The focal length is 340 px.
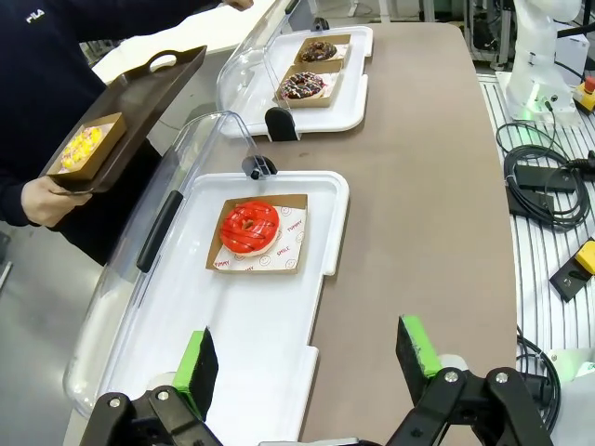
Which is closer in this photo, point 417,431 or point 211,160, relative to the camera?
point 417,431

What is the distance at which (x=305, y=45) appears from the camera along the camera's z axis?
816 millimetres

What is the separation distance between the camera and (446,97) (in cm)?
61.4

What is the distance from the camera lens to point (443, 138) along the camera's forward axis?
1.810ft

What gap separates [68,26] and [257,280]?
2.063 ft

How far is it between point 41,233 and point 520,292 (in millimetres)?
3125

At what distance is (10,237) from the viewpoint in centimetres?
244.7

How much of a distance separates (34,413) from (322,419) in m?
2.147

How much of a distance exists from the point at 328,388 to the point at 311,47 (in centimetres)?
76.9

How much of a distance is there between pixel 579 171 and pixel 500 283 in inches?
18.48

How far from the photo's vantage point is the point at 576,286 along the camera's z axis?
45.5cm

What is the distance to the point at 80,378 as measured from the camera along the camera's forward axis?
27.2cm

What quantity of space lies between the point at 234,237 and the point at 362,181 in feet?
0.734

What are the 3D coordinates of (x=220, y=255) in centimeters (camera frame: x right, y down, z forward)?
(-11.7, 4.3, 50.6)

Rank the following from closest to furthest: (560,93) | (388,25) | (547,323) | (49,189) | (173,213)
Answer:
(173,213) → (49,189) → (547,323) → (560,93) → (388,25)

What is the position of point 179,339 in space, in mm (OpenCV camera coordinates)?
(-172, 164, 456)

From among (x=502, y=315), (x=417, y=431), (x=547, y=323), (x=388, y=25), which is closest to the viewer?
(x=417, y=431)

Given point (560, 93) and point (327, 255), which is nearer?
point (327, 255)

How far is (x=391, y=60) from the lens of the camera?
72.6 cm

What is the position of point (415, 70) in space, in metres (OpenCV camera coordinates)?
(0.273, -0.364, 0.688)

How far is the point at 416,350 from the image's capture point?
108 mm

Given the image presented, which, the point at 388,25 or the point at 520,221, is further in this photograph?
the point at 388,25

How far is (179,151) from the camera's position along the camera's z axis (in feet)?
1.377
